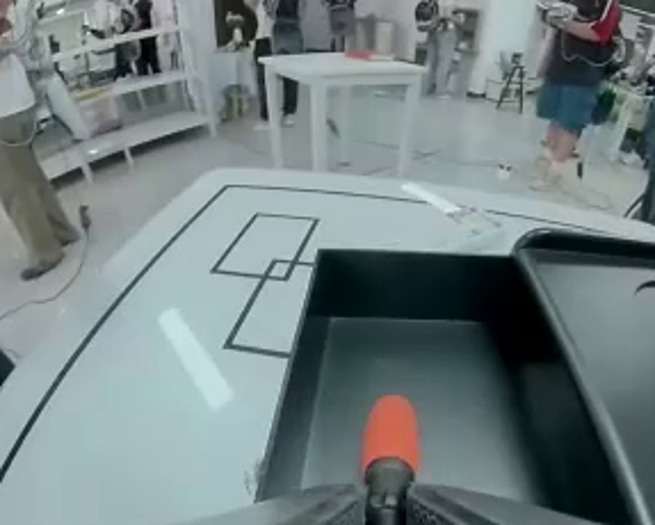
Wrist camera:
(1) From this vantage point, how far off is the spot at (167, 154)? Use m.
Solution: 2.8
(2) What is the distance between the camera and the spot at (115, 158)? Use m.
Solution: 2.9
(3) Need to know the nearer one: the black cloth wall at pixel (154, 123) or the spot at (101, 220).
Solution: Not found.
